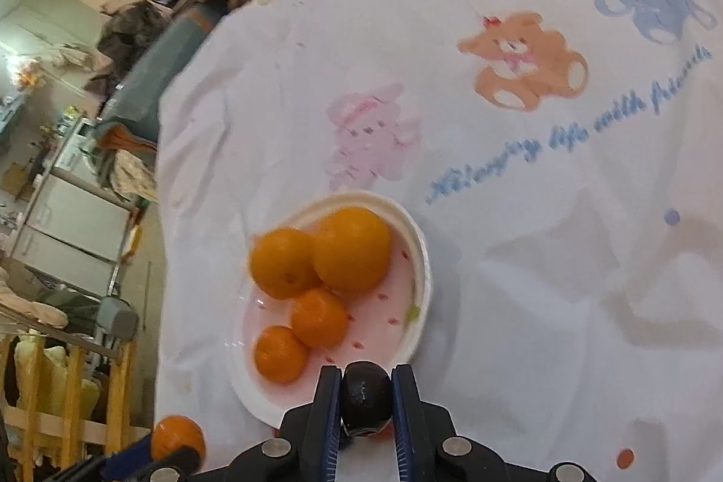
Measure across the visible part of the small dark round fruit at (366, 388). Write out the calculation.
Real span ≈ 2.4 cm
Opposite edges: (366, 361), (366, 434)
Span in pixels = 434 - 361 = 73 px
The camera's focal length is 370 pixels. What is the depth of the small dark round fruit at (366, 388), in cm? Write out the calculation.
Distance = focal length × real span / span in pixels = 370 × 2.4 / 73 = 12.2 cm
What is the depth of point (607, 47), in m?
0.211
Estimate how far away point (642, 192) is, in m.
0.177
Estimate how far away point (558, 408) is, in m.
0.169
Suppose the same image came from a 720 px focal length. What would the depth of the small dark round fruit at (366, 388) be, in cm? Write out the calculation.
Distance = focal length × real span / span in pixels = 720 × 2.4 / 73 = 23.7 cm
